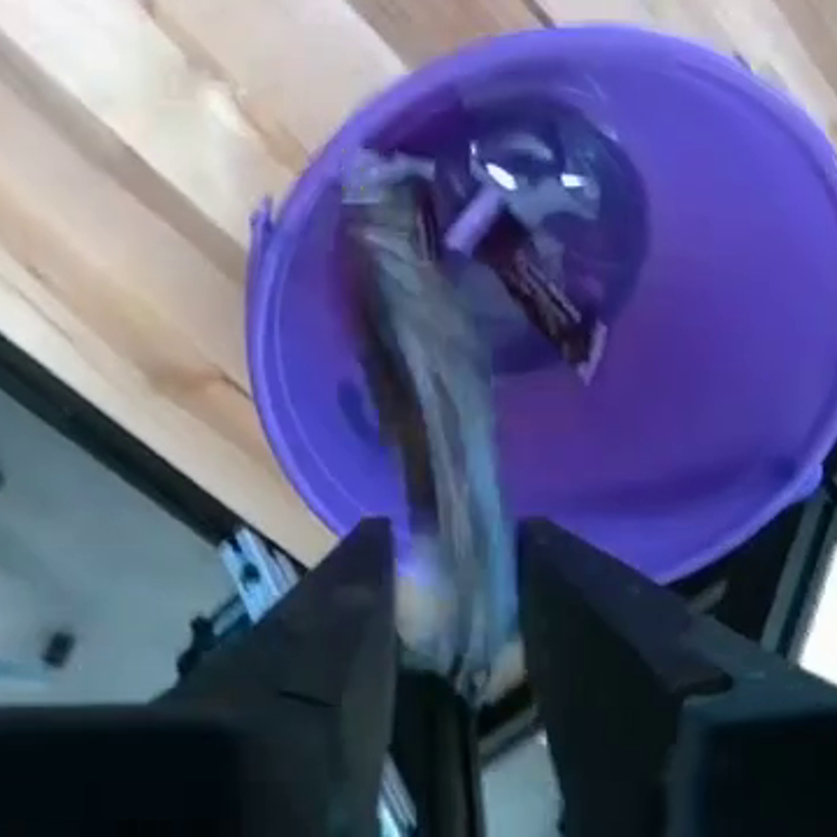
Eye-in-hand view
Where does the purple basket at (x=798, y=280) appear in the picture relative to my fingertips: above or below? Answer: The purple basket at (x=798, y=280) appears above the fingertips in the picture.
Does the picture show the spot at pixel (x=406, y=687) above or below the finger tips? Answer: The spot at pixel (x=406, y=687) appears below the finger tips in the picture.
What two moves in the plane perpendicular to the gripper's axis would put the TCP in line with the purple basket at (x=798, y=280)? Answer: Go 89 millimeters right and 24 millimeters up.
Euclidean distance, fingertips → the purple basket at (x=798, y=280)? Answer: Estimated at 128 millimeters.
